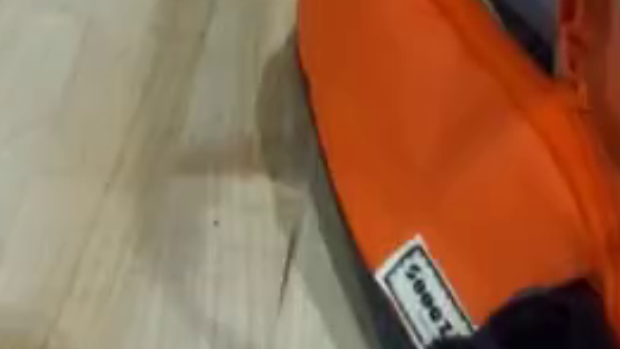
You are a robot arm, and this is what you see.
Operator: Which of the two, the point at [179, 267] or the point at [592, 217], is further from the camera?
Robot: point at [179, 267]
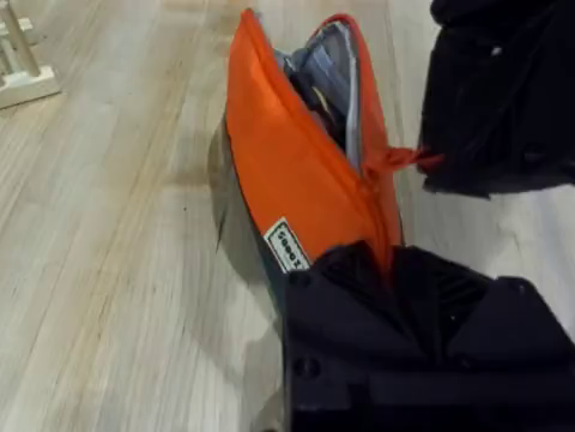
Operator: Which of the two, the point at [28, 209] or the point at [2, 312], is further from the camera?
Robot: point at [28, 209]
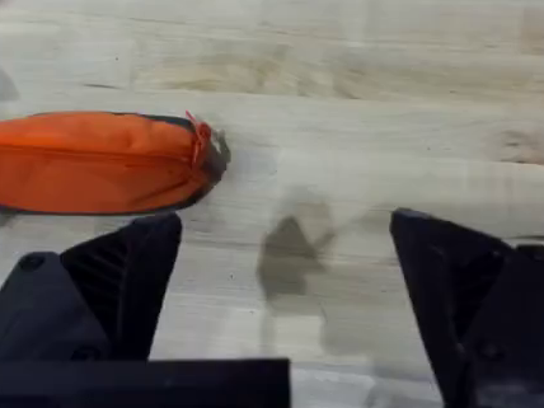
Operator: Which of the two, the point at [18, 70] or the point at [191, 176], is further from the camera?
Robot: point at [18, 70]
